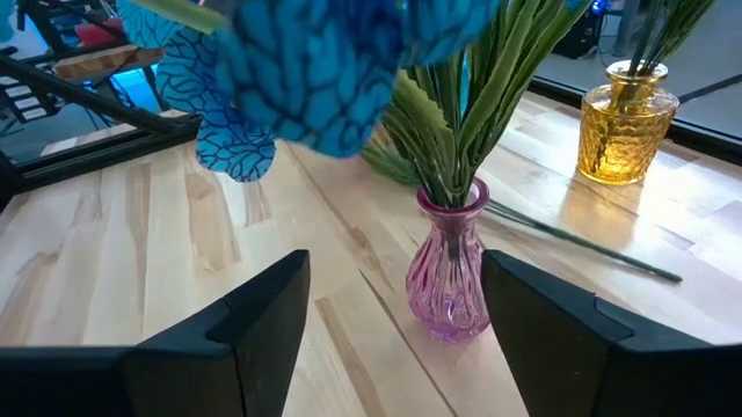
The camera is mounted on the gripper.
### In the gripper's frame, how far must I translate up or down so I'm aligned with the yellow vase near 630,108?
2.1 centimeters up

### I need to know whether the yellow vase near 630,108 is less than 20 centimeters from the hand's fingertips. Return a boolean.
False

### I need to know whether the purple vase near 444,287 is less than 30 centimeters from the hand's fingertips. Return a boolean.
True

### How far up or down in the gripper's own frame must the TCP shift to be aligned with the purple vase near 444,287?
6.5 centimeters down

